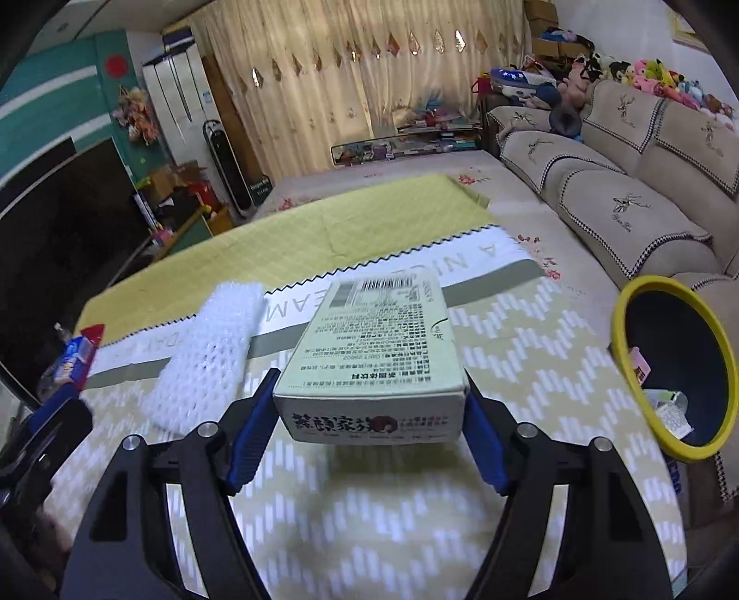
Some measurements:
Give the depth of the desk seen at (416, 517) relative to the camera. I need it in cm. Roughly is fine. Reply in plain English. Answer: Along the camera's viewing axis, the desk seen at (416, 517) is 11 cm out.
Please give distance of the surface at (274, 135) from the pale green box seen at (374, 356). I need it in cm. Roughly is fine. Reply in plain English. Answer: In the real scene, the surface at (274, 135) and the pale green box seen at (374, 356) are separated by 295 cm, point to point.
The surface at (201, 210) is how far from the desk seen at (416, 517)? I need it in cm. Roughly is fine. Reply in plain English. Answer: In the real scene, the desk seen at (416, 517) and the surface at (201, 210) are separated by 236 cm, point to point.
Find the depth of the pale green box seen at (374, 356). I need it in cm. Roughly is fine. Reply in plain English. Answer: The photo places the pale green box seen at (374, 356) at a depth of 11 cm.
Estimate the distance that separates the surface at (435, 91) and the surface at (403, 395). I need it in cm. Roughly is fine. Reply in plain English. Answer: Straight-line distance, the surface at (435, 91) to the surface at (403, 395): 291 cm.
